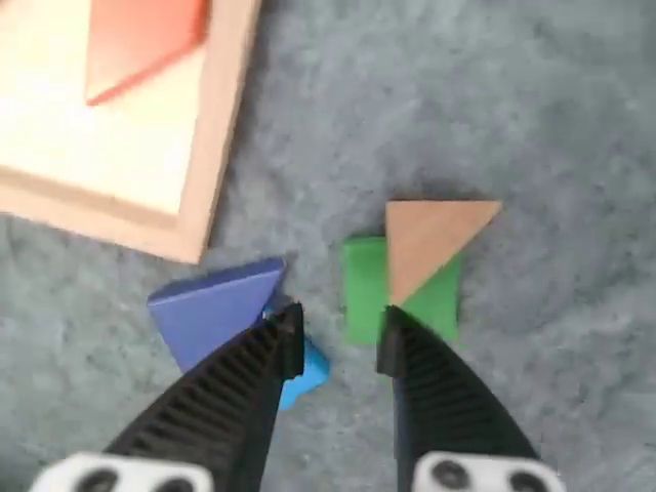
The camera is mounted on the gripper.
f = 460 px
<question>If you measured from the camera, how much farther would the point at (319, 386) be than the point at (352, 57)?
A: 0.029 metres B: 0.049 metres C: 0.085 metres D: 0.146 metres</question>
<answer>B: 0.049 metres</answer>
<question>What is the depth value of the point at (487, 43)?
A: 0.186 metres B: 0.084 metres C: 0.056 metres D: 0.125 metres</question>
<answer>D: 0.125 metres</answer>
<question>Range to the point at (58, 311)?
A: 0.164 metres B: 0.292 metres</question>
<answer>A: 0.164 metres</answer>
